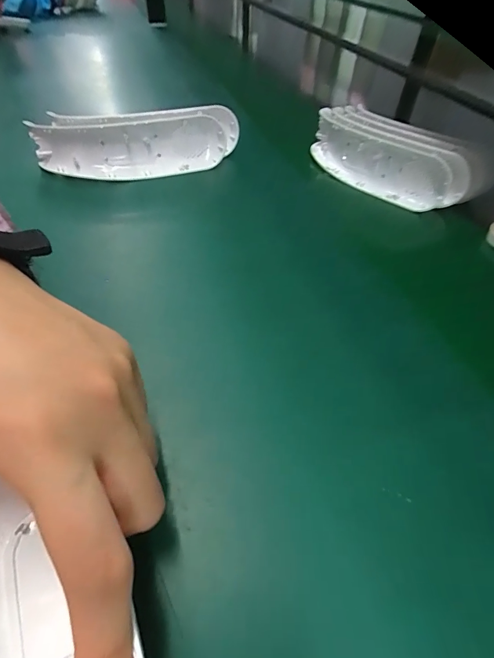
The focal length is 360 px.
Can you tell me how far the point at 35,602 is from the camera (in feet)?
0.393

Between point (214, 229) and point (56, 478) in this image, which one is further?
point (214, 229)

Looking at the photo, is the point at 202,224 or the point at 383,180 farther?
the point at 202,224

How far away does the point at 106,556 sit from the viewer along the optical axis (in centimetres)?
9.4

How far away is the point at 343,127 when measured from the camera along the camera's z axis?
1.295 ft

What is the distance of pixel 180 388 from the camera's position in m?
0.511

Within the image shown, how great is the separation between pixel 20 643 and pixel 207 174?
0.392 meters

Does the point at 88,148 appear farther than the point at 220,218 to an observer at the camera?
No

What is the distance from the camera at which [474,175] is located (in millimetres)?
346

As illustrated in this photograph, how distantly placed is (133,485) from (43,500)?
0.098 ft

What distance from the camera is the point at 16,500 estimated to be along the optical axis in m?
0.132

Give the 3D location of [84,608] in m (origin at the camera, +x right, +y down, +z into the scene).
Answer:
(-0.042, 0.072, 0.091)

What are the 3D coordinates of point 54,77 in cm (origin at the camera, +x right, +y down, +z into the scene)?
(-46.8, -61.3, 86.8)

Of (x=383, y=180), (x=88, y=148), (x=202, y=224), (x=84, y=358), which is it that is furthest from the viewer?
(x=202, y=224)

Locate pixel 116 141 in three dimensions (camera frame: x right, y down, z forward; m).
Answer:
(-0.132, -0.189, 0.359)

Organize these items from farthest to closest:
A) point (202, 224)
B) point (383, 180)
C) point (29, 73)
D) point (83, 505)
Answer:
point (29, 73), point (202, 224), point (383, 180), point (83, 505)

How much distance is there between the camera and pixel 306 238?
492 mm

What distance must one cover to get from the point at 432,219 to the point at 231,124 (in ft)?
0.789

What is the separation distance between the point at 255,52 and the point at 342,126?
5.616 feet

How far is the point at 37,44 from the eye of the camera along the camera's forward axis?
2.826ft

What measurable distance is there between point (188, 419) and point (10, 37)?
39.33 inches

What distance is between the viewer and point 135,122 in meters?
0.346

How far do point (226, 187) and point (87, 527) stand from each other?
38.9 centimetres
